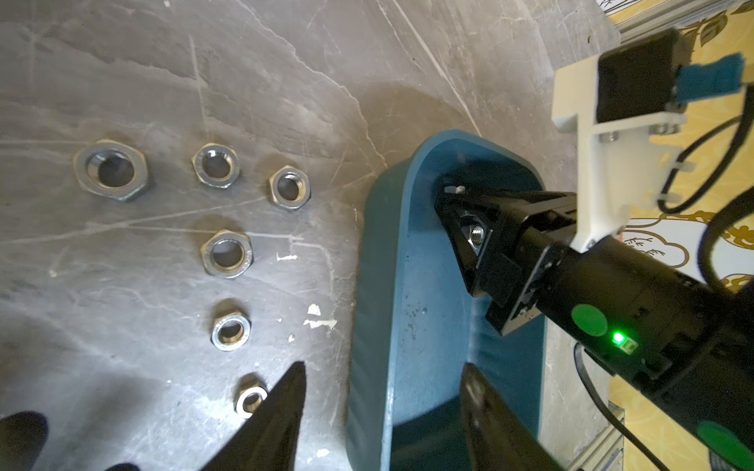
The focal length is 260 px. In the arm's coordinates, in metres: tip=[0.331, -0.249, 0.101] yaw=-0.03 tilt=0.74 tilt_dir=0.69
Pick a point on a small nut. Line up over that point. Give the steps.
Small nut: at (289, 182)
Where the gripper would land: (297, 308)
Gap right in the image ≈ -0.005 m
Gap up in the image ≈ 0.078 m
Image right, in the arm's axes = (cos(yaw), sin(yaw)) = (cos(-0.03), sin(-0.03)) = (1.000, -0.030)
Image up, in the arm's axes = (-sin(yaw), cos(yaw)) = (0.030, 1.000)
Move = gap right · image right + gap up · image up = -0.005 · (1.000, -0.030) + 0.078 · (0.030, 1.000) = (-0.003, 0.078) m
Target = tip + move = (0.331, -0.249) + (-0.003, 0.078) = (0.328, -0.171) m
Length of the move = √((-0.003)² + 0.078²) = 0.078 m
Lined up before the move (within 0.02 m)? 0.078 ≥ 0.02, so no
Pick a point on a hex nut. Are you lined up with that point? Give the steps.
Hex nut: at (226, 342)
Where the gripper would land: (297, 308)
Gap right in the image ≈ -0.042 m
Gap up in the image ≈ -0.010 m
Image right, in the arm's axes = (cos(yaw), sin(yaw)) = (cos(-0.03), sin(-0.03)) = (1.000, -0.030)
Image up, in the arm's axes = (-sin(yaw), cos(yaw)) = (0.030, 1.000)
Move = gap right · image right + gap up · image up = -0.042 · (1.000, -0.030) + (-0.010) · (0.030, 1.000) = (-0.042, -0.009) m
Target = tip + move = (0.331, -0.249) + (-0.042, -0.009) = (0.289, -0.258) m
Length of the move = √((-0.042)² + (-0.009)²) = 0.043 m
Lined up (within 0.02 m)? 0.043 ≥ 0.02, so no
